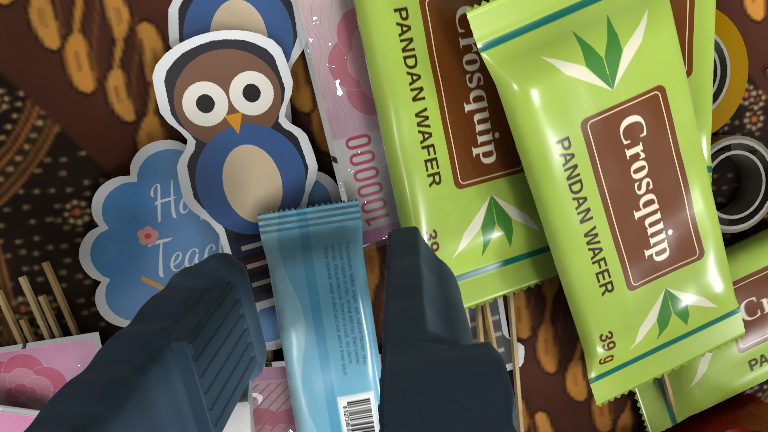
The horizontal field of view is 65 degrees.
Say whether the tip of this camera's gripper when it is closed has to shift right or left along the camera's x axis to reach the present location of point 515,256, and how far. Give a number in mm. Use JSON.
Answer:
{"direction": "right", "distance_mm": 47}

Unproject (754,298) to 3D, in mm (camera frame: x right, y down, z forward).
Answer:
(153, 34, 250)

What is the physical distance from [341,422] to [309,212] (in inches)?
3.01

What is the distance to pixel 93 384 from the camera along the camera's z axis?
0.128 metres

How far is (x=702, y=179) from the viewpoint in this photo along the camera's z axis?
0.211 metres

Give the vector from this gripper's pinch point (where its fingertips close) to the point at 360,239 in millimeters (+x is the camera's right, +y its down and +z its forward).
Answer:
(-11, -12, 23)

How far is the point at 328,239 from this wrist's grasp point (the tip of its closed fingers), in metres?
0.034

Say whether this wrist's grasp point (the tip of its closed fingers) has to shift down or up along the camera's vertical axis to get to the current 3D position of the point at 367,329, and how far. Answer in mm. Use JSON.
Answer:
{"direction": "down", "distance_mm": 20}

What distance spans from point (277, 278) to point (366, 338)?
0.038 m

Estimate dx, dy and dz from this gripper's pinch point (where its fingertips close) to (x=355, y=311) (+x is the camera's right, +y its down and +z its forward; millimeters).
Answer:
(-13, 13, 22)

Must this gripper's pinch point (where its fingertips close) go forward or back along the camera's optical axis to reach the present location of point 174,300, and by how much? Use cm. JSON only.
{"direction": "back", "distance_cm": 3.0}

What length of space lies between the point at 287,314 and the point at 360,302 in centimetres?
2.6

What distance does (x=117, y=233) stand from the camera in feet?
0.709

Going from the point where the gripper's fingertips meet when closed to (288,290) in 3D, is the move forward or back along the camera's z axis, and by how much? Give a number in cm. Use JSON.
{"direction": "forward", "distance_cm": 2.0}

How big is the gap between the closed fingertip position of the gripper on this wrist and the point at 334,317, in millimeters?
34

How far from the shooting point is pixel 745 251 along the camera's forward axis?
0.816 feet

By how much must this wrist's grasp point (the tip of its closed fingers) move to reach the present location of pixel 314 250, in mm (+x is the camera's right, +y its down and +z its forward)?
(-27, -9, 21)

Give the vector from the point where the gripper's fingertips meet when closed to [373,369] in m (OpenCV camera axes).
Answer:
(-0.007, 0.034, 0.025)

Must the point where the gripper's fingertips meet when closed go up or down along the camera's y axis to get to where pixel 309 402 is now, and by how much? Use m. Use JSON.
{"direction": "down", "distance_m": 0.046}

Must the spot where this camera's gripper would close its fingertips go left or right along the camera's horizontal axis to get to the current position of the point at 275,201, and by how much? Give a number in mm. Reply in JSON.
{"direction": "left", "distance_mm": 42}
